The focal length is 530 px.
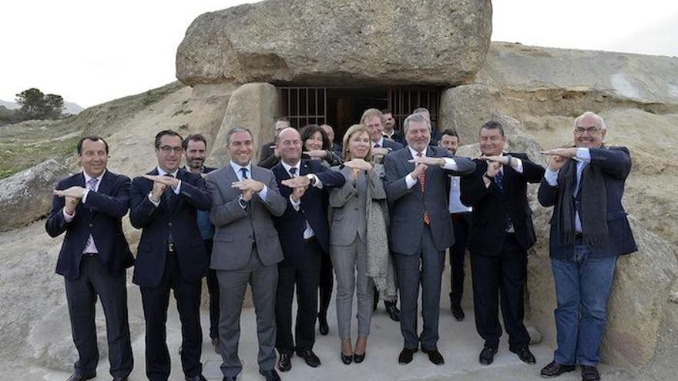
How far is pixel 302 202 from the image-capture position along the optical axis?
13.2ft

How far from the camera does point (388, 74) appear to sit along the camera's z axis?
7691 millimetres

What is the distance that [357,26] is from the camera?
748cm

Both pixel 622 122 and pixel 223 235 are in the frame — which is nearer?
pixel 223 235

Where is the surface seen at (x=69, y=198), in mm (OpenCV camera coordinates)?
(-1785, 56, 3490)

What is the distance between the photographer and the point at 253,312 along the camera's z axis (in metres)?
5.08

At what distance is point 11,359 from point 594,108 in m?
9.10

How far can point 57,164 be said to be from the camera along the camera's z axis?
24.7 ft

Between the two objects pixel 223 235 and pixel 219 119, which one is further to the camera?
pixel 219 119

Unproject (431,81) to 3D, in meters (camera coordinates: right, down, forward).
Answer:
(1.38, -1.63, 7.85)

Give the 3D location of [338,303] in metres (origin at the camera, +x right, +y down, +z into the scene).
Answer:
(0.00, 0.88, 4.08)

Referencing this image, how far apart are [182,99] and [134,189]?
6.44 metres

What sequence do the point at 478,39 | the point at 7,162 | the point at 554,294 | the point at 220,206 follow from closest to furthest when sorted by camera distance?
the point at 220,206, the point at 554,294, the point at 478,39, the point at 7,162

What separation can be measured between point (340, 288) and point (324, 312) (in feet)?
2.22

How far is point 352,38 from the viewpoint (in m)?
7.47

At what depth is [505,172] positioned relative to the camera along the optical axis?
4.07 m

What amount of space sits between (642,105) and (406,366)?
7.64 m

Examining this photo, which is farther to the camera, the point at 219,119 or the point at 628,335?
the point at 219,119

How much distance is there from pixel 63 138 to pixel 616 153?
10.0m

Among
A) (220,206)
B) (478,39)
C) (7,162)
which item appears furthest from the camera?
(7,162)

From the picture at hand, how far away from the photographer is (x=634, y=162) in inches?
266

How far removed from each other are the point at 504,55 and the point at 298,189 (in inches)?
289

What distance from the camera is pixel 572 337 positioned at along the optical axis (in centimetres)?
386
